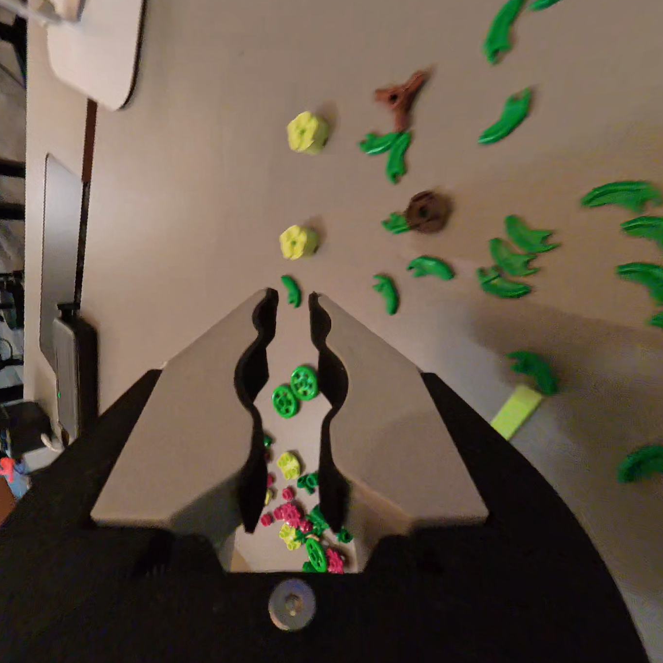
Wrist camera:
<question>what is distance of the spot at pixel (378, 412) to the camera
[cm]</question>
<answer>~8.5 cm</answer>
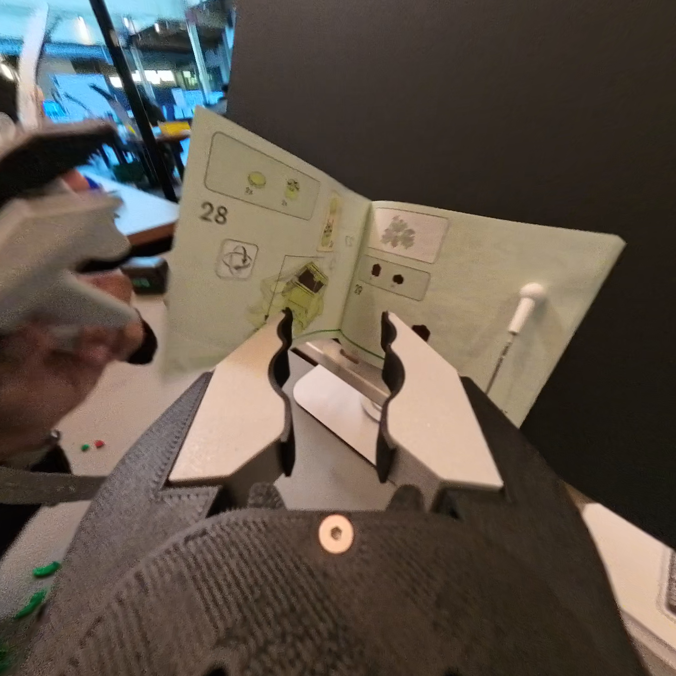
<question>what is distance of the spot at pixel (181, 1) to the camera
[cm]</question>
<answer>~446.1 cm</answer>
